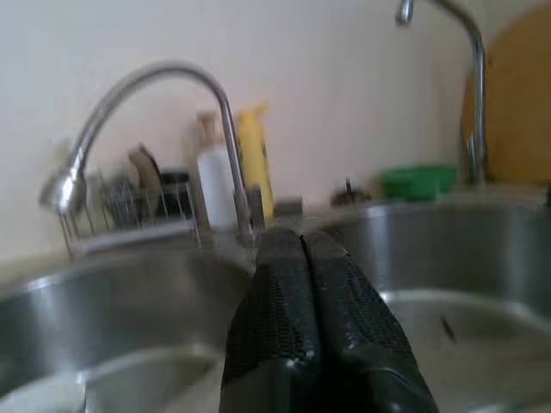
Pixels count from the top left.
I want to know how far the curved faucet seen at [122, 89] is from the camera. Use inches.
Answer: That's 15in.
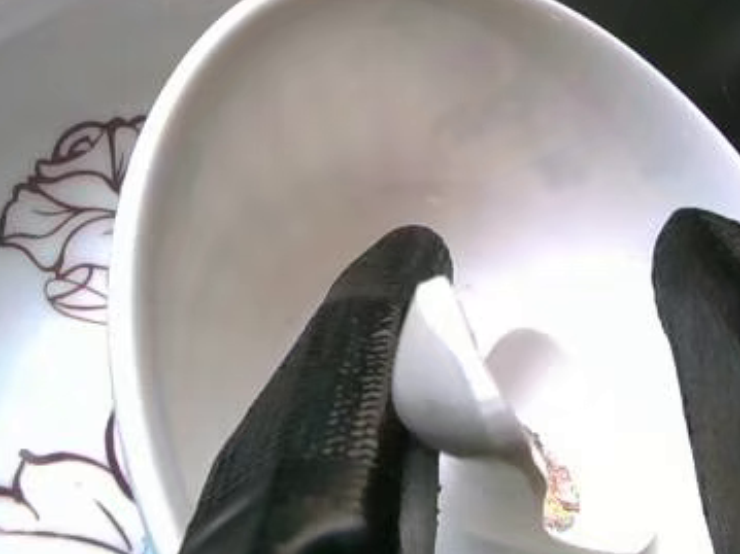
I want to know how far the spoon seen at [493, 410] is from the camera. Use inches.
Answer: That's 3in.
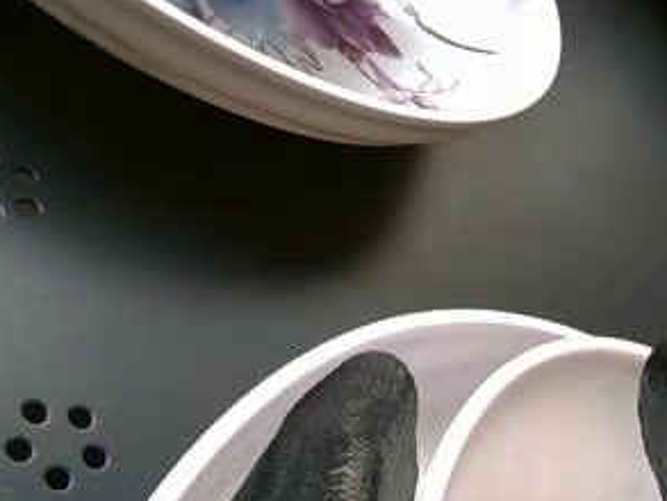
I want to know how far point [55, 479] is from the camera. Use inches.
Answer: That's 6in.
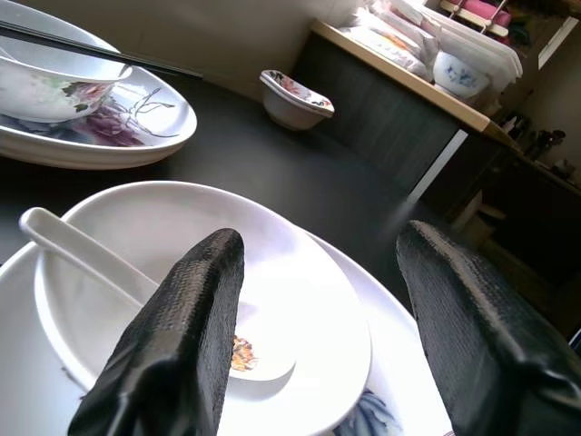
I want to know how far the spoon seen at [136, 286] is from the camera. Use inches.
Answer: That's 6in.
